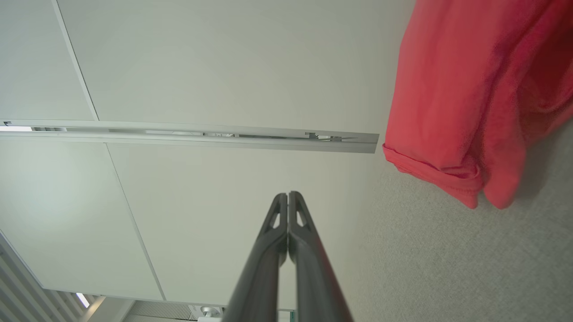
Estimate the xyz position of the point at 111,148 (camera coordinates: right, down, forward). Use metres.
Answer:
(-0.436, -0.074, 0.540)

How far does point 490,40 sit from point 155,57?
533 millimetres

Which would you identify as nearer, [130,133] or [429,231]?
[429,231]

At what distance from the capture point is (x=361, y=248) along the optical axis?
484 mm

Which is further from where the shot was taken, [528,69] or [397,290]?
[397,290]

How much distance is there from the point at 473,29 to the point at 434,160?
92 mm

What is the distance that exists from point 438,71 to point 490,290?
0.18 meters

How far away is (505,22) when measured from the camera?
12.0 centimetres

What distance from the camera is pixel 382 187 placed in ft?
1.28

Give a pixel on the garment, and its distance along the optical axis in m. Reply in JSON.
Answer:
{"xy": [447, 90], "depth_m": 0.163}

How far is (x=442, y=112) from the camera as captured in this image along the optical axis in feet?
0.55

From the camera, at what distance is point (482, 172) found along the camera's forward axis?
0.16 metres

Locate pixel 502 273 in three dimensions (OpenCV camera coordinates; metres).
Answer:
(0.165, 0.073, 0.161)

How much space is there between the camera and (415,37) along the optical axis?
8.24 inches

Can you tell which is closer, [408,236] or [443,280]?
[443,280]

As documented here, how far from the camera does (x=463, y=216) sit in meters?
0.20

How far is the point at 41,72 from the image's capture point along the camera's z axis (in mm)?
462

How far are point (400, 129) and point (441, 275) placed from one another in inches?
6.24
